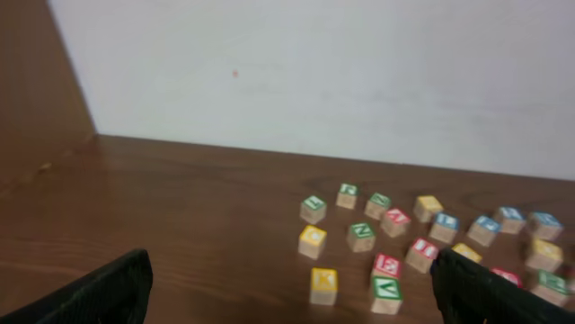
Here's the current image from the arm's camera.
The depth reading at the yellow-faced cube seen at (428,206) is 475 mm.
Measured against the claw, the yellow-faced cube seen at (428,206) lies right.
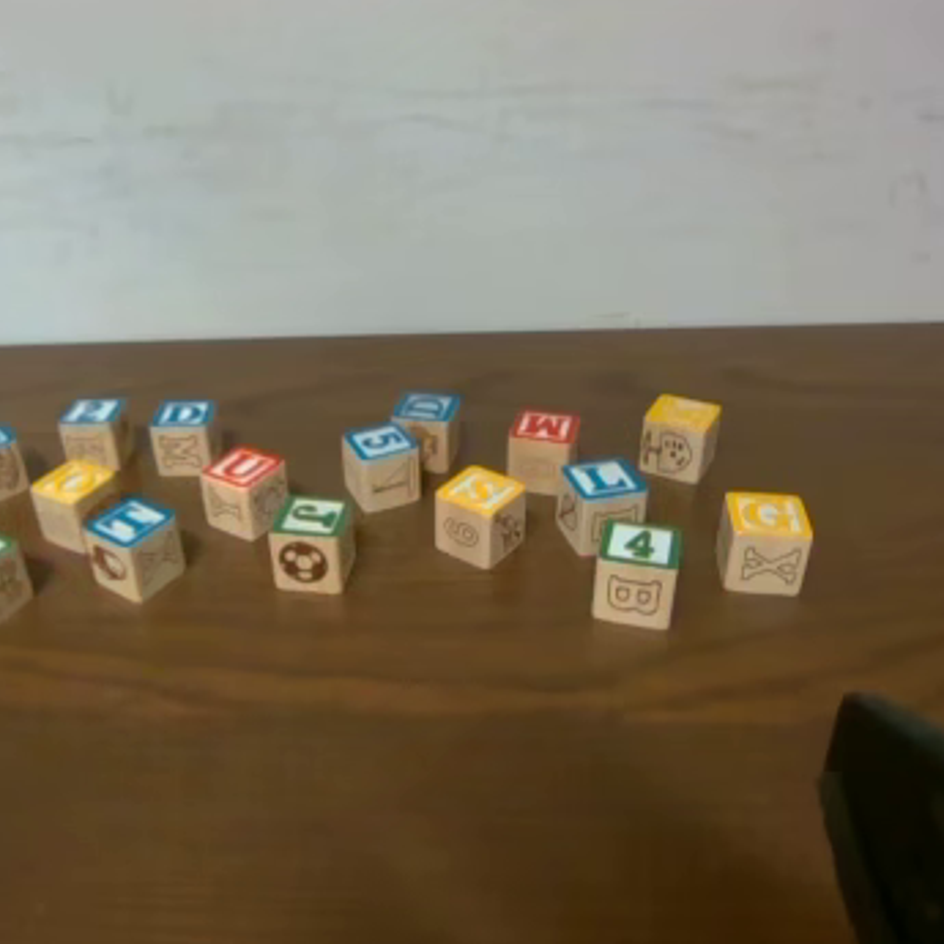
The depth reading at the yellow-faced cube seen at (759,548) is 355 mm.
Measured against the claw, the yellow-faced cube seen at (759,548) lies right.
